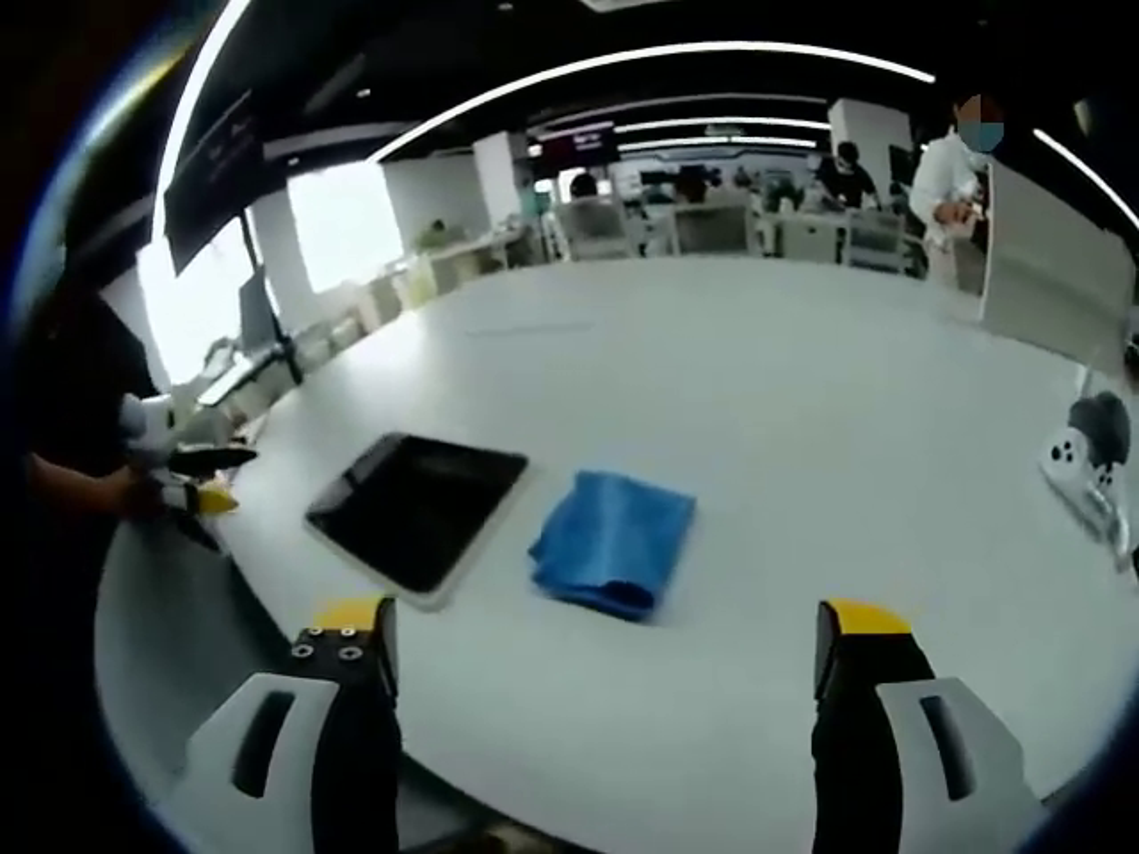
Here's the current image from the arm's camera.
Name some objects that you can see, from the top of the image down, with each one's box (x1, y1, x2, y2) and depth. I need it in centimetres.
1. black monitor: [532, 123, 619, 180]; 225.4 cm
2. office chair: [553, 197, 637, 260]; 201.4 cm
3. office chair: [673, 201, 760, 254]; 163.3 cm
4. office chair: [844, 210, 906, 274]; 185.0 cm
5. office chair: [780, 215, 838, 263]; 210.7 cm
6. office chair: [427, 251, 484, 297]; 371.5 cm
7. office chair: [392, 258, 438, 310]; 373.3 cm
8. office chair: [367, 276, 402, 327]; 402.2 cm
9. office chair: [329, 310, 365, 352]; 400.7 cm
10. black tablet: [306, 434, 527, 598]; 30.8 cm
11. blue cloth: [529, 471, 696, 621]; 22.3 cm

